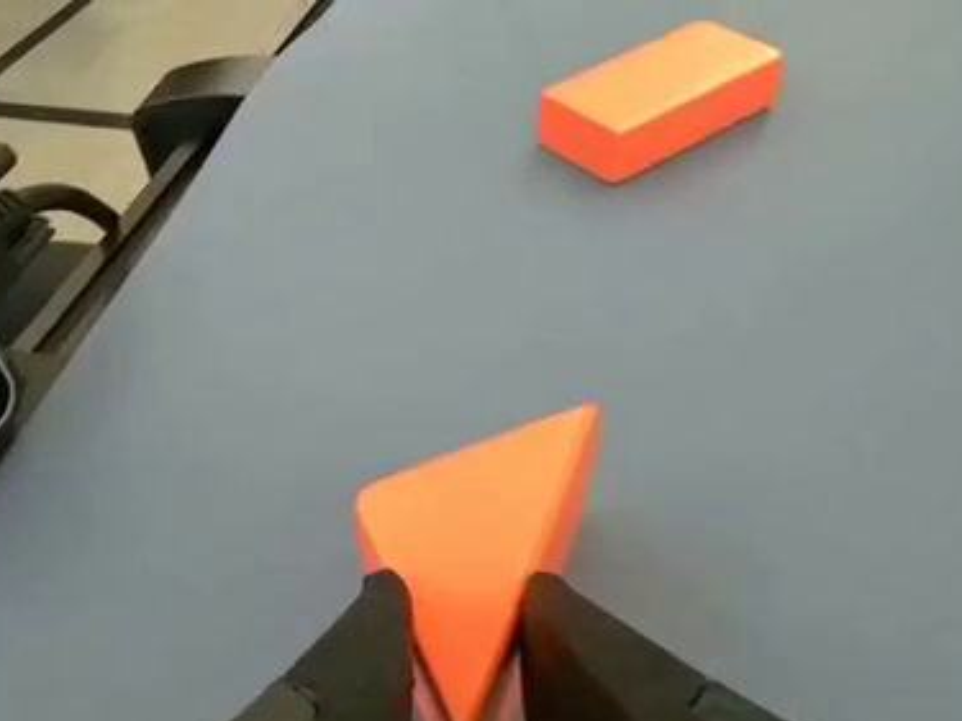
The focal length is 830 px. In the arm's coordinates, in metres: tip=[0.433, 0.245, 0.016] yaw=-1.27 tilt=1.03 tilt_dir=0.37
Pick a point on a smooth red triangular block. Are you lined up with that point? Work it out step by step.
Smooth red triangular block: pixel (483, 534)
Going straight down, the gripper lands at: (462, 605)
Offset right in the picture ≈ 0.003 m
Offset up in the picture ≈ 0.006 m
Picture right, in the arm's axes = (cos(yaw), sin(yaw)) = (cos(-1.27), sin(-1.27)) = (0.296, -0.955)
Picture up, in the arm's axes = (-sin(yaw), cos(yaw)) = (0.955, 0.296)
Move = offset right × picture right + offset up × picture up = 0.003 × (0.296, -0.955) + 0.006 × (0.955, 0.296) = (0.007, -0.001) m
New position = tip + move = (0.433, 0.245) + (0.007, -0.001) = (0.440, 0.244) m
Length of the move = √(0.007² + (-0.001)²) = 0.007 m
Lined up (within 0.02 m)? 0.007 < 0.02, so yes
